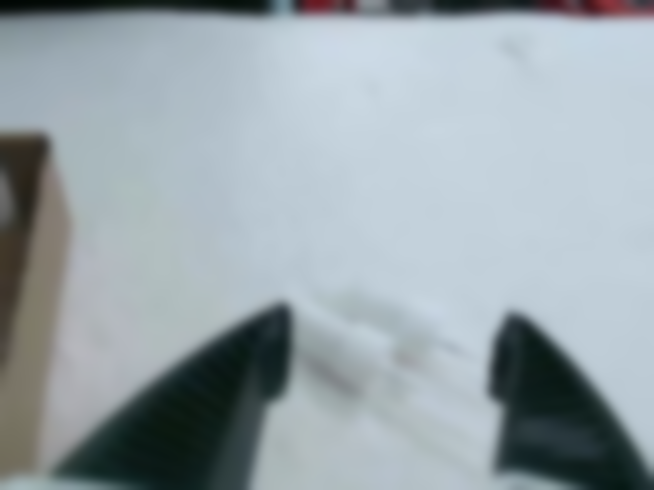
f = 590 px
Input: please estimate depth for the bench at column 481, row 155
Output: Maybe 333 mm.
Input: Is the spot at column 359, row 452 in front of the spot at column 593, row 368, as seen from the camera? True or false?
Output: true
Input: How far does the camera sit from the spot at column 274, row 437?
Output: Its depth is about 212 mm.
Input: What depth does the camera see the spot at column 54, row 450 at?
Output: It's about 200 mm away.
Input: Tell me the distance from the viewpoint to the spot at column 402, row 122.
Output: Maybe 345 mm.
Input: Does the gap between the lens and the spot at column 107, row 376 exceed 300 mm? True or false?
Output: false
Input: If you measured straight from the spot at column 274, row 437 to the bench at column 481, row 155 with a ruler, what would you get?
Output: I get 200 mm.
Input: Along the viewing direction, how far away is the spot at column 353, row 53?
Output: It's roughly 392 mm from the lens.
